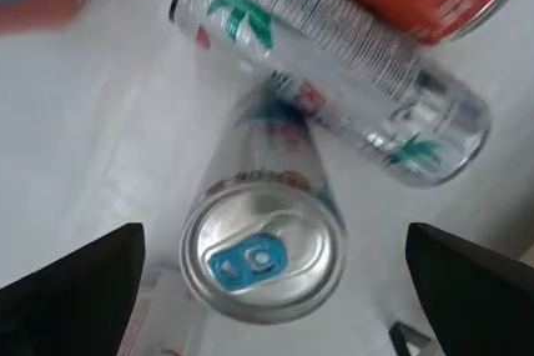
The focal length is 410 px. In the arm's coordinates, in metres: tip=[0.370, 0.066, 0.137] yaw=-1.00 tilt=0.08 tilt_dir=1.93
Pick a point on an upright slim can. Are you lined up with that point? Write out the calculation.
Upright slim can: at (261, 251)
Spot straight below the gripper: (271, 215)
Offset right in the picture ≈ -0.003 m
Offset up in the picture ≈ -0.012 m
Picture right, in the arm's axes = (cos(yaw), sin(yaw)) = (cos(-1.00), sin(-1.00)) = (0.540, -0.841)
Picture up, in the arm's axes = (-sin(yaw), cos(yaw)) = (0.841, 0.540)
Move = offset right * picture right + offset up * picture up = -0.003 * (0.540, -0.841) + (-0.012) * (0.841, 0.540) = (-0.012, -0.004) m
Goal = tip + move = (0.370, 0.066) + (-0.012, -0.004) = (0.358, 0.062) m
Distance to move = sqrt((-0.012)^2 + (-0.004)^2) = 0.013 m
Lined up (within 0.02 m)? 0.013 < 0.02, so yes
